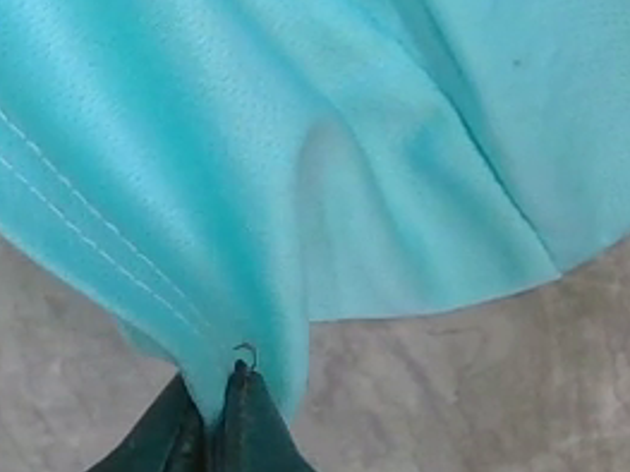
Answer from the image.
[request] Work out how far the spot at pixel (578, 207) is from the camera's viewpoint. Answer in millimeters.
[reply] That's 189 millimeters.
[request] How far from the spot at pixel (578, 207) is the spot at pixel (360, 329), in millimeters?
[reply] That's roughly 50 millimeters.
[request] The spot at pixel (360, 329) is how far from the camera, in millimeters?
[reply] Close to 199 millimeters.
